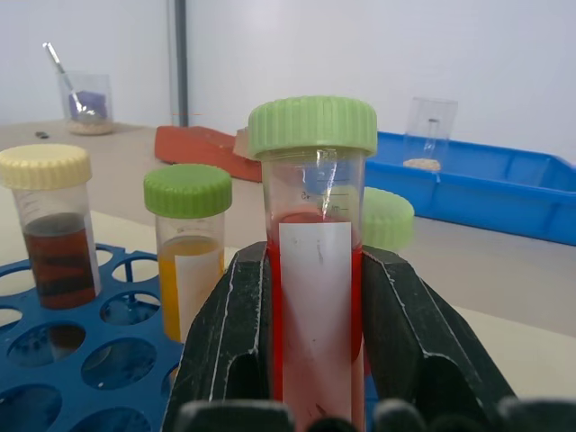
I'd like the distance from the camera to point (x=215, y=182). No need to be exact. 138 millimetres
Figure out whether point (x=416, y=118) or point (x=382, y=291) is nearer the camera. point (x=382, y=291)
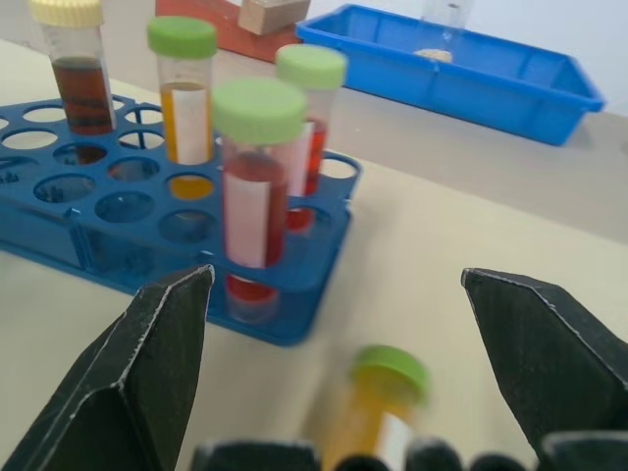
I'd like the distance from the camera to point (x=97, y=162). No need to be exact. 217 millimetres
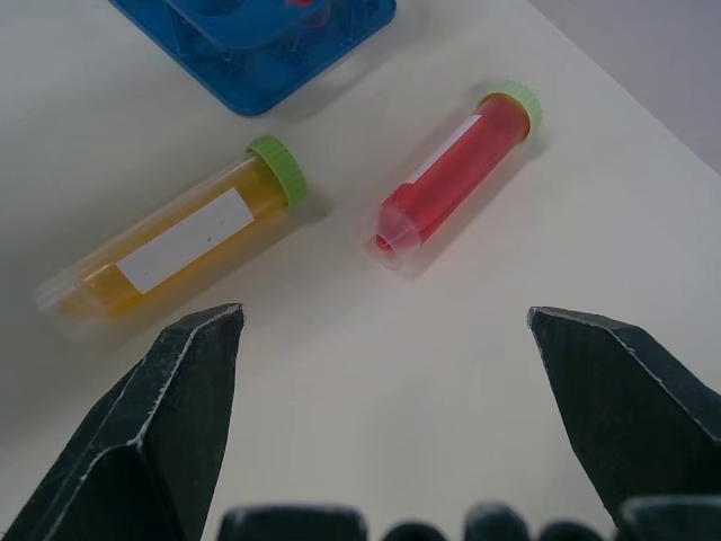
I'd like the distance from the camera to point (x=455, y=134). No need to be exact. 228 millimetres
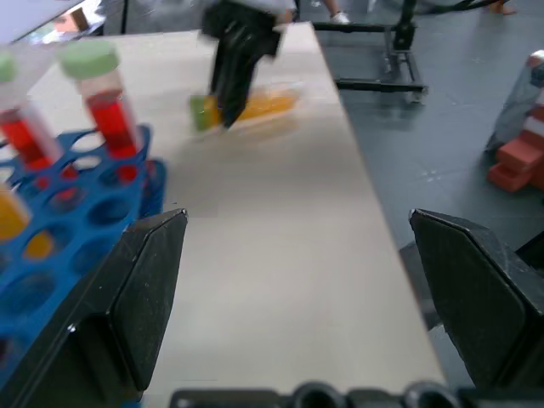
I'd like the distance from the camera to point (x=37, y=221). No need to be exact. 210 millimetres
